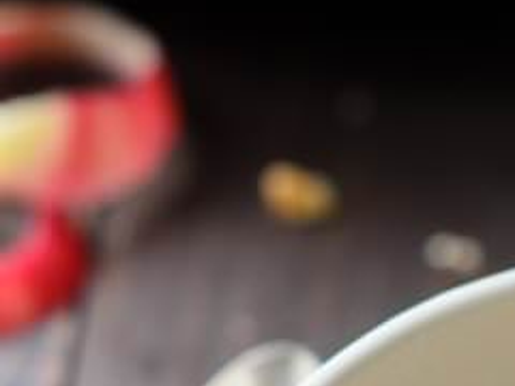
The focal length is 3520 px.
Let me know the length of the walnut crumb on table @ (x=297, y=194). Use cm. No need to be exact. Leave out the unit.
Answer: 2
